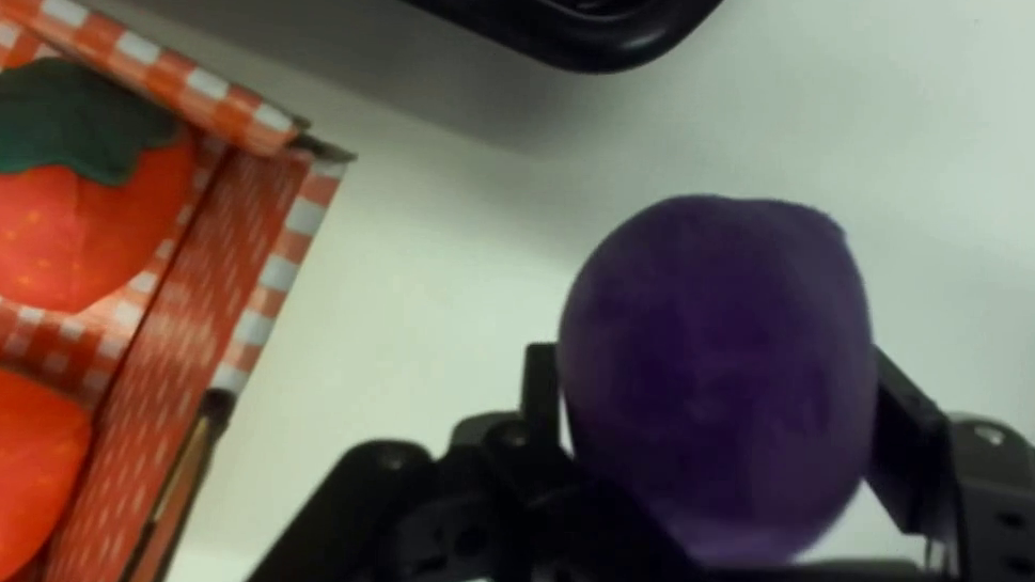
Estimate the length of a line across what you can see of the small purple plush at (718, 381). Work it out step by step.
Real size ≈ 5.2 cm
Edge pixels: (561, 381), (875, 381)
Size in the image = 875 - 561 = 314 px
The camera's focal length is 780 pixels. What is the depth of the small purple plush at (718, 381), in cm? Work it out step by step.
Distance = focal length * real size / size in the image = 780 * 5.2 / 314 = 12.9 cm
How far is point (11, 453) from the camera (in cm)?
18.2
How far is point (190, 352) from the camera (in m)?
0.15
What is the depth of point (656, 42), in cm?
19.4
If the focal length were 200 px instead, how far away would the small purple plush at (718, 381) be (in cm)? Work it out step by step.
Distance = focal length * real size / size in the image = 200 * 5.2 / 314 = 3.3 cm
